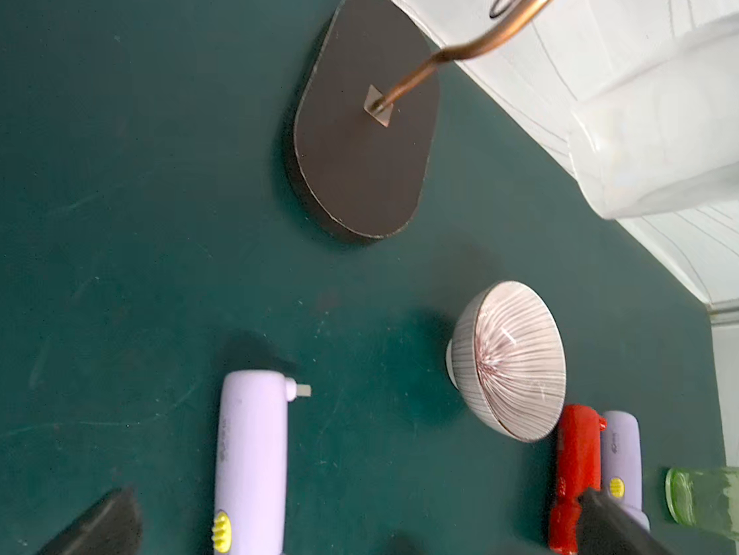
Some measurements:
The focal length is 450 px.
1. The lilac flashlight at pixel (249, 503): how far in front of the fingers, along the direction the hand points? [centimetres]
8.5 cm
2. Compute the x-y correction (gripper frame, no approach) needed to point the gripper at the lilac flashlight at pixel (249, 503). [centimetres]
left 5.4 cm / down 11.0 cm
